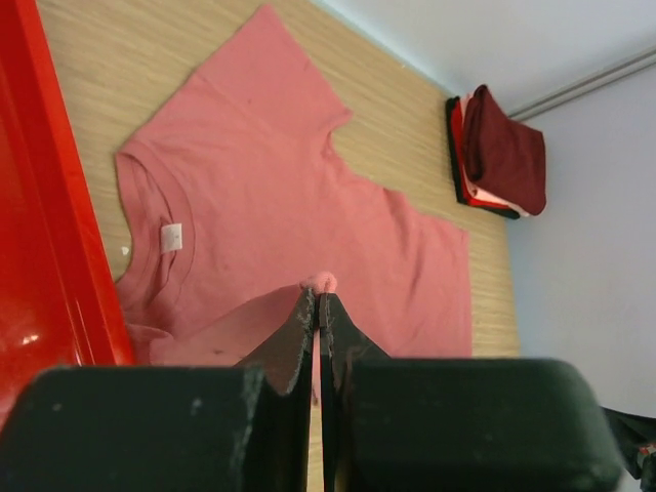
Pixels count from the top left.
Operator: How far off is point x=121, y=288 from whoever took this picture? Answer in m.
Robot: Estimated at 0.368 m.
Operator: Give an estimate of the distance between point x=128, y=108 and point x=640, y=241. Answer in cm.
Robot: 88.1 cm or so.
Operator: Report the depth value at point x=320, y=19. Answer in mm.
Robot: 632 mm from the camera.
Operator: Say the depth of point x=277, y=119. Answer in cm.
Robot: The camera is 53.1 cm from point x=277, y=119.
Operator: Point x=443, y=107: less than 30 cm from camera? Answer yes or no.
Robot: No.
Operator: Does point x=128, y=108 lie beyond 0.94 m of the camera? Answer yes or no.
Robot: No.
